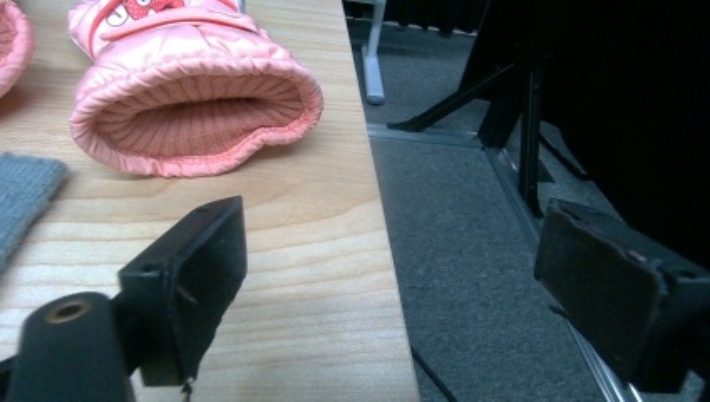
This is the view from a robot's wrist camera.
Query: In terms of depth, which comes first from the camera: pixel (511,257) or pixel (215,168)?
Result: pixel (215,168)
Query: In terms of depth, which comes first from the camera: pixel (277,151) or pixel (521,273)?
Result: pixel (277,151)
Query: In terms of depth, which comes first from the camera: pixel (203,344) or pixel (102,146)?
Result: pixel (203,344)
